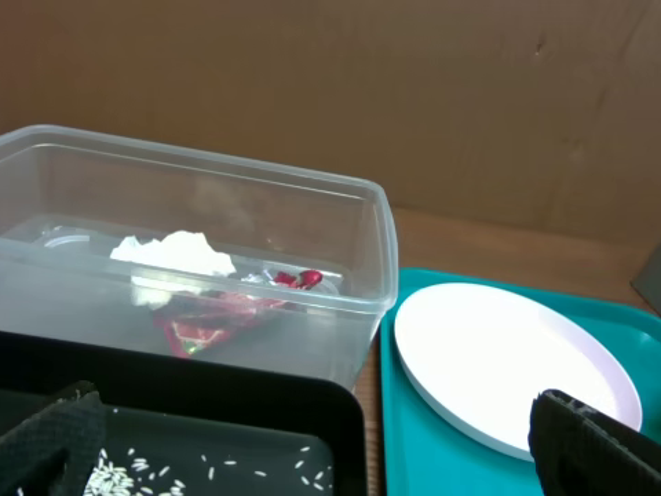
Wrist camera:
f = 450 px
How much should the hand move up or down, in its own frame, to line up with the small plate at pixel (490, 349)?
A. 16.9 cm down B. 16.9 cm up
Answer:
A
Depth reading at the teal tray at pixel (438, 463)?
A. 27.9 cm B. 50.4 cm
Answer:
A
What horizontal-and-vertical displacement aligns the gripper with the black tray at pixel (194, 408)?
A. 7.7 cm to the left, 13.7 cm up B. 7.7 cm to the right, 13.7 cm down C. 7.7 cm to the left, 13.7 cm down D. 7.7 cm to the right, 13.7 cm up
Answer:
C
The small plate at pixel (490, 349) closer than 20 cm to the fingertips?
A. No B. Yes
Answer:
A
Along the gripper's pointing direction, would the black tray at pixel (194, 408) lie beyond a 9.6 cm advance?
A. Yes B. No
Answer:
A
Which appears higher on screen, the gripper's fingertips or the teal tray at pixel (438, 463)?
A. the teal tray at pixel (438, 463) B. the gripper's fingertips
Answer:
B
